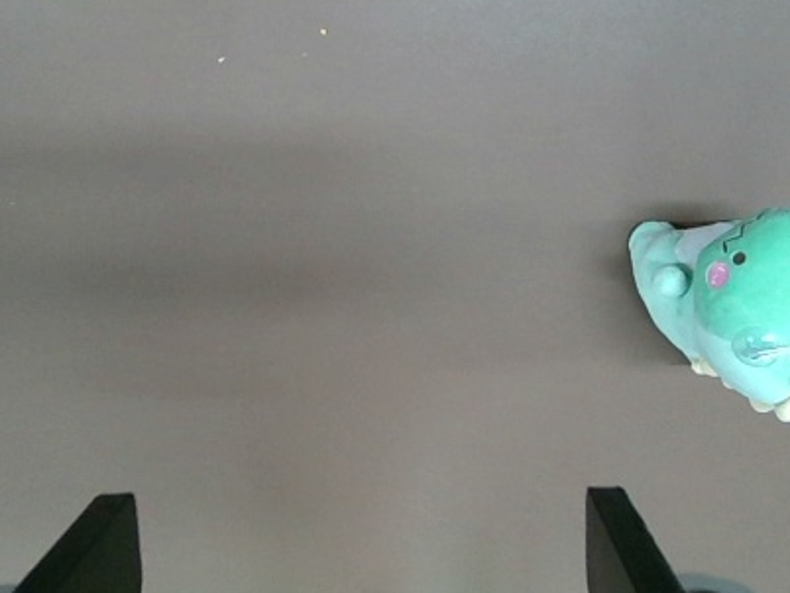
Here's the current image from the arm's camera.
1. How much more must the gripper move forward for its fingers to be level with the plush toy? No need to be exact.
29 cm
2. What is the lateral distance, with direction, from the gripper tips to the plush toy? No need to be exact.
right 22 cm
